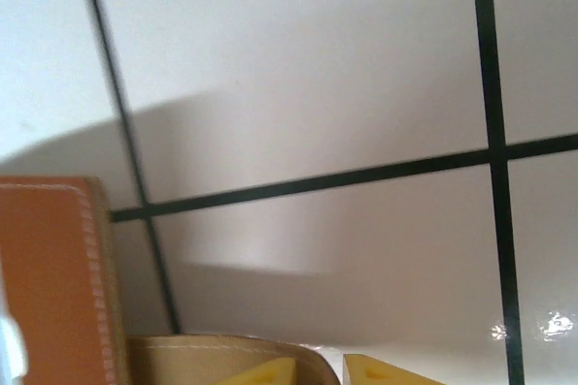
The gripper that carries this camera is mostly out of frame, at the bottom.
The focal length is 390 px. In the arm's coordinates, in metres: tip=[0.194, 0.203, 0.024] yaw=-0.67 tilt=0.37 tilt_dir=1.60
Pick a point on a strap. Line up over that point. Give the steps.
Strap: at (169, 366)
Spot straight below the gripper: (319, 378)
Offset right in the image ≈ -0.042 m
Offset up in the image ≈ -0.003 m
Image right, in the arm's axes = (cos(yaw), sin(yaw)) = (cos(-0.67), sin(-0.67)) = (0.784, -0.621)
Image up, in the arm's axes = (-sin(yaw), cos(yaw)) = (0.621, 0.784)
Move = offset right × image right + offset up × image up = -0.042 × (0.784, -0.621) + (-0.003) × (0.621, 0.784) = (-0.035, 0.024) m
Target = tip + move = (0.194, 0.203) + (-0.035, 0.024) = (0.159, 0.227) m
Length of the move = √((-0.035)² + 0.024²) = 0.042 m
Lined up before moving (within 0.02 m)? 0.042 ≥ 0.02, so no
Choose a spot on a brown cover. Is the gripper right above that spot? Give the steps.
Brown cover: at (54, 242)
Spot straight below the gripper: (319, 378)
Offset right in the image ≈ -0.066 m
Offset up in the image ≈ 0.033 m
Image right, in the arm's axes = (cos(yaw), sin(yaw)) = (cos(-0.67), sin(-0.67)) = (0.784, -0.621)
Image up, in the arm's axes = (-sin(yaw), cos(yaw)) = (0.621, 0.784)
Move = offset right × image right + offset up × image up = -0.066 × (0.784, -0.621) + 0.033 × (0.621, 0.784) = (-0.031, 0.067) m
Target = tip + move = (0.194, 0.203) + (-0.031, 0.067) = (0.163, 0.270) m
Length of the move = √((-0.031)² + 0.067²) = 0.074 m
Lined up (within 0.02 m)? 0.074 ≥ 0.02, so no
